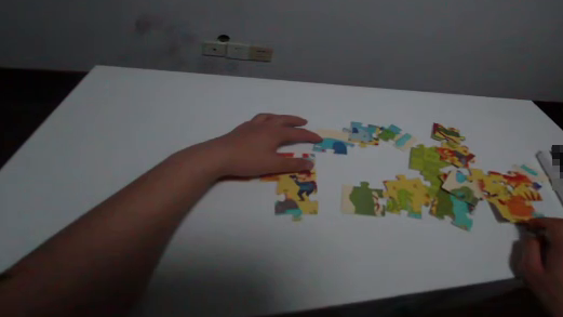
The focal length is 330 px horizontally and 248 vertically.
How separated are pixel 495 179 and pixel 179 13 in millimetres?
1197

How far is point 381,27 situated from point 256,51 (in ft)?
1.769

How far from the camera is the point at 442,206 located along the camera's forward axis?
1.497 ft

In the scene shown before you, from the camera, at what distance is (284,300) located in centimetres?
37.5

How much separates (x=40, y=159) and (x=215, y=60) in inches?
39.47

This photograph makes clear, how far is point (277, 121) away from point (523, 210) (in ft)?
1.318

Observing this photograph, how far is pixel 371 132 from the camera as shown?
541 mm

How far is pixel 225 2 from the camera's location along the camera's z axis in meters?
1.128

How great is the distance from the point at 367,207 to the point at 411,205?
62 mm

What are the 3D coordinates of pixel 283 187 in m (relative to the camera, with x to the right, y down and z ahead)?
(0.006, 0.046, 0.464)

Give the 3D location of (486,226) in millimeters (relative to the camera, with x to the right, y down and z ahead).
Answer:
(273, 126, 439)

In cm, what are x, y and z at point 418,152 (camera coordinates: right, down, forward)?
(21.7, -0.7, 52.1)

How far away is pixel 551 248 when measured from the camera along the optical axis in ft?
1.204

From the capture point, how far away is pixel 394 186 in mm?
472

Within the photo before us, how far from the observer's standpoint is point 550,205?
46.7cm

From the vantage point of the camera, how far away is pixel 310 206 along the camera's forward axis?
1.472 feet

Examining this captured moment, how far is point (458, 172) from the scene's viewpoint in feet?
1.624
